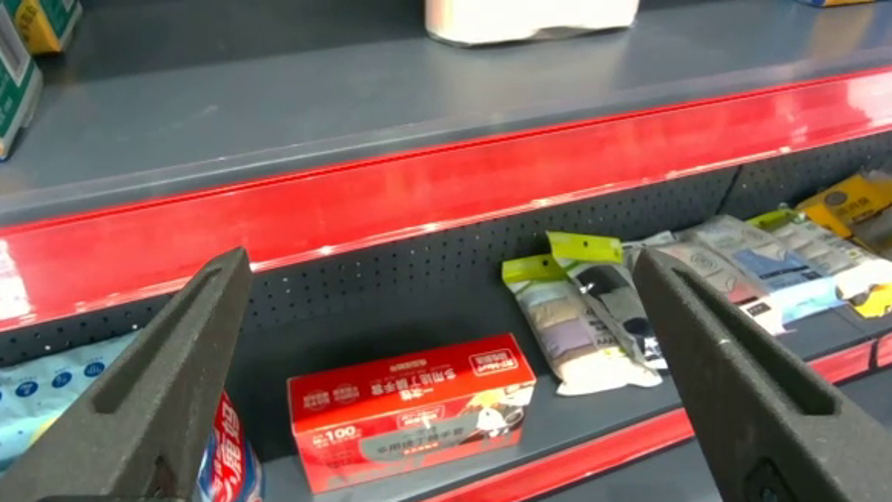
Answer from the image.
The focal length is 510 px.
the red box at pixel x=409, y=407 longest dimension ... 239 mm
